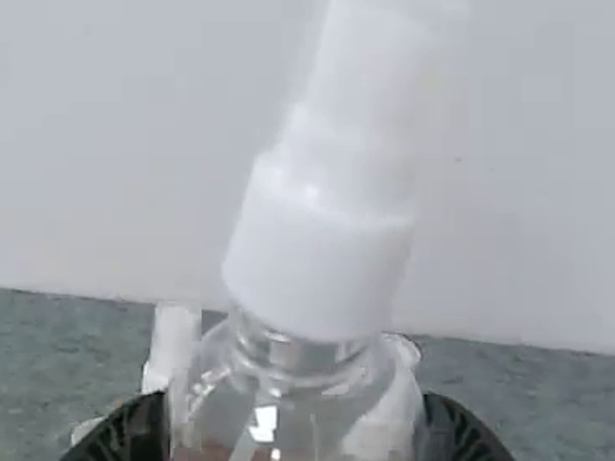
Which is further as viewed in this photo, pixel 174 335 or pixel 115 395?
pixel 115 395

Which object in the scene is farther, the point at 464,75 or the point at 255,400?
the point at 464,75

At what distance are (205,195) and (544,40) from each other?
21.8cm

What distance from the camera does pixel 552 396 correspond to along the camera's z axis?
18.50 inches

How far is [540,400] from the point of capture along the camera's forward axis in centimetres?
46.8

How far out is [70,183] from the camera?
0.48 metres

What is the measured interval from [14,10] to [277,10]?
145 millimetres

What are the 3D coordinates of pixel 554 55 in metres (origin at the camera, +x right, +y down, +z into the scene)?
(0.133, -0.094, 0.409)

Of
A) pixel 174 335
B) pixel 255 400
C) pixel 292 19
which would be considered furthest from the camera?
pixel 292 19

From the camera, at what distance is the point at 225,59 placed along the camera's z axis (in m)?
0.43

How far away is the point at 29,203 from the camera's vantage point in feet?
1.60

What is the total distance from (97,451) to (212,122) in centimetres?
35.8

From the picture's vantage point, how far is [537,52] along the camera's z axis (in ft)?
1.34

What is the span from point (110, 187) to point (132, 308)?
0.09 m

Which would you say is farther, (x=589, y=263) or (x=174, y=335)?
(x=589, y=263)

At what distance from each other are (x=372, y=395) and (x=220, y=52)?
0.35 meters

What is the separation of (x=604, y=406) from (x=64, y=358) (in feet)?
1.11

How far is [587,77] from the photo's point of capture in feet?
1.36

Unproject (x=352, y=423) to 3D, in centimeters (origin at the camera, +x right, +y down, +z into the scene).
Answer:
(0.6, 2.7, 10.5)

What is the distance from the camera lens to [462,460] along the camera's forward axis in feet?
0.35

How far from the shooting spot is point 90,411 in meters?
0.43

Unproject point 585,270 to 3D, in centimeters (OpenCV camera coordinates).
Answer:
(17.9, 2.6, 48.1)

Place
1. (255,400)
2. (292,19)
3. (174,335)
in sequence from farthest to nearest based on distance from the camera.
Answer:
(292,19), (174,335), (255,400)
